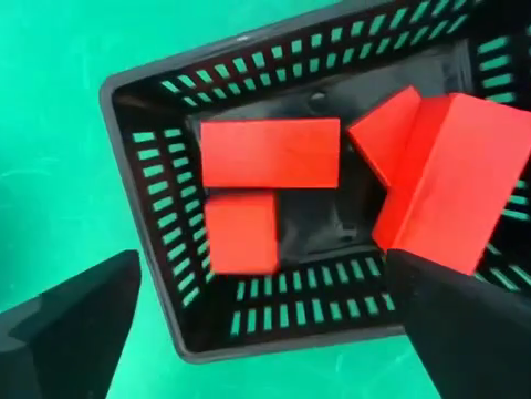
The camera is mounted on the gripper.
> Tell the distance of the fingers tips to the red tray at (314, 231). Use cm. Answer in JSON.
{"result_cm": 7.9}
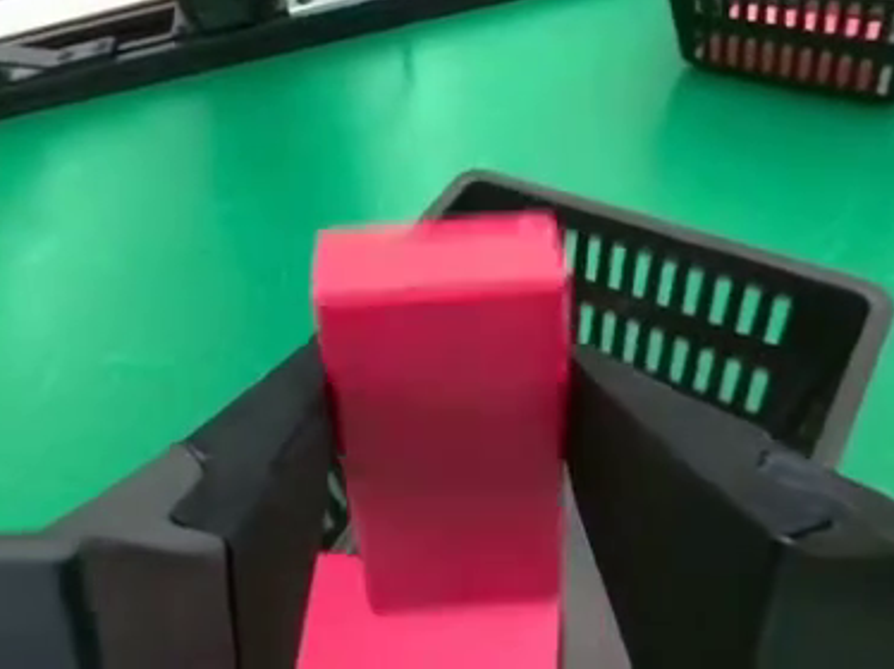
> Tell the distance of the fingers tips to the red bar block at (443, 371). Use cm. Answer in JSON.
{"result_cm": 1.7}
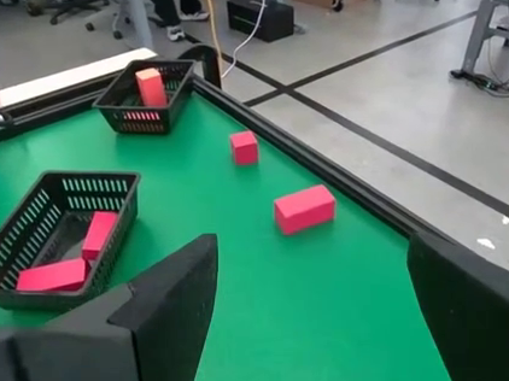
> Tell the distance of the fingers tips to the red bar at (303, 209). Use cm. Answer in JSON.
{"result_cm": 30.0}
